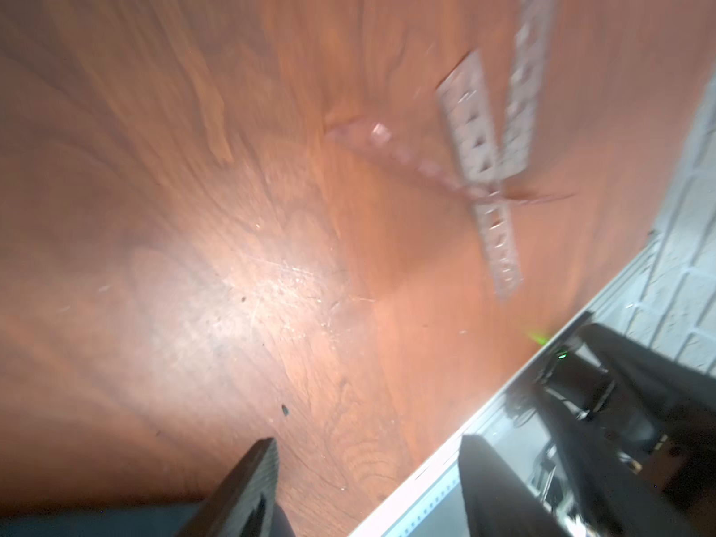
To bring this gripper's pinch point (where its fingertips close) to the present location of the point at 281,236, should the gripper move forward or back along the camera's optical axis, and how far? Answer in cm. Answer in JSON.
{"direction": "forward", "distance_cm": 5.4}

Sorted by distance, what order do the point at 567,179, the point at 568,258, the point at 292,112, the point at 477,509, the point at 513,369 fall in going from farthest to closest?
the point at 513,369 > the point at 568,258 > the point at 567,179 > the point at 292,112 > the point at 477,509

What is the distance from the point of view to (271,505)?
0.087 meters

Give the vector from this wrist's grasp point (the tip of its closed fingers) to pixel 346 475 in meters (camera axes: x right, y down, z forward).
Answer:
(-0.015, 0.122, 0.174)

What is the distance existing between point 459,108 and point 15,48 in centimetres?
17.5

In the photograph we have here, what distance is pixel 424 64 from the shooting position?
0.491ft

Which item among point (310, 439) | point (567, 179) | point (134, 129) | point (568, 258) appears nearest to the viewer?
point (134, 129)

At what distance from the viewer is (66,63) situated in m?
0.094

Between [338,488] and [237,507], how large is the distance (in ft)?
0.826

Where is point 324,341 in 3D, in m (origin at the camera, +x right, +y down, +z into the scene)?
(-0.021, 0.043, 0.189)

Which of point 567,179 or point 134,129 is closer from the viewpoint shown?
point 134,129

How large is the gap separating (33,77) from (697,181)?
2.271ft

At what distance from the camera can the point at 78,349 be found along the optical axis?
124 mm

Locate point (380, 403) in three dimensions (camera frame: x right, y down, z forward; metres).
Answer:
(0.019, 0.106, 0.250)

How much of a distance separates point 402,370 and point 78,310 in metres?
0.204

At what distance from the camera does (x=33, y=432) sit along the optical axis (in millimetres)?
126

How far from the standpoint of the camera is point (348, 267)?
0.176m

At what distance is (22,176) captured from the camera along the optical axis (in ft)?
0.321

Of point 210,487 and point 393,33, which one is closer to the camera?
point 393,33

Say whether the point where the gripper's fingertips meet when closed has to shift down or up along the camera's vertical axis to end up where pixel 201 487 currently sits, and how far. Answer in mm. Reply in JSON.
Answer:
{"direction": "down", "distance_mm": 72}

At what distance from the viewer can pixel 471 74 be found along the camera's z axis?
166mm

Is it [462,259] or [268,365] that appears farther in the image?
[462,259]

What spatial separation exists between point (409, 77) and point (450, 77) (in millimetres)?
28

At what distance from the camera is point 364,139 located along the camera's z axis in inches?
5.88

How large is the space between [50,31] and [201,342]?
0.369 feet

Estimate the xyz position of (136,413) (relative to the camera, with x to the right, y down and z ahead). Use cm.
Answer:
(-10.4, 6.4, 14.6)

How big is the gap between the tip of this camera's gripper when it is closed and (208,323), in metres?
0.096
